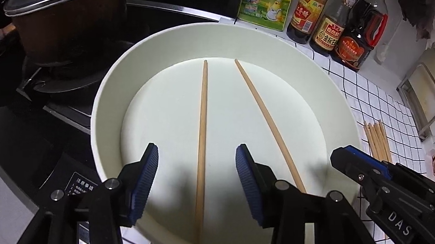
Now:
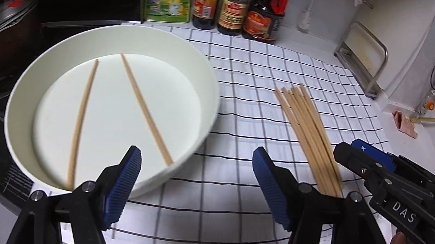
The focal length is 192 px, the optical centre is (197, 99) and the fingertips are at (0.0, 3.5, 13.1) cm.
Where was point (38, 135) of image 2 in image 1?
[128, 142]
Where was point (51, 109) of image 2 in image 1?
[149, 112]
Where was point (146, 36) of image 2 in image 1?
[271, 46]
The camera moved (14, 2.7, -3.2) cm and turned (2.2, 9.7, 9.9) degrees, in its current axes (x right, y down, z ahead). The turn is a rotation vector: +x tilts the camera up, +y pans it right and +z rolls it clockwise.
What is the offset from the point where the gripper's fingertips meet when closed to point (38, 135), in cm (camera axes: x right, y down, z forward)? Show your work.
Same point in image 1: (128, 142)
Lens distortion: too large to triangulate
Depth ≈ 19.9 cm
Right of the camera ≈ -22.6 cm
Down from the camera ≈ 5.1 cm
Offset = (right, down, depth) - fingertips = (-22.6, 5.1, 19.9) - (0.0, 3.5, 13.1) = (-22.6, 1.6, 6.8) cm
Is that point where the fingertips would close? no
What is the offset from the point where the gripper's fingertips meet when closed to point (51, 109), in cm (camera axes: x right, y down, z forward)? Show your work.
Same point in image 1: (149, 112)
Lens distortion: too large to triangulate
Depth ≈ 23.2 cm
Right of the camera ≈ -22.4 cm
Down from the camera ≈ 1.5 cm
Offset = (right, down, depth) - fingertips = (-22.4, 1.5, 23.2) - (0.0, 3.5, 13.1) = (-22.4, -2.0, 10.1) cm
Is that point where the fingertips would close? no
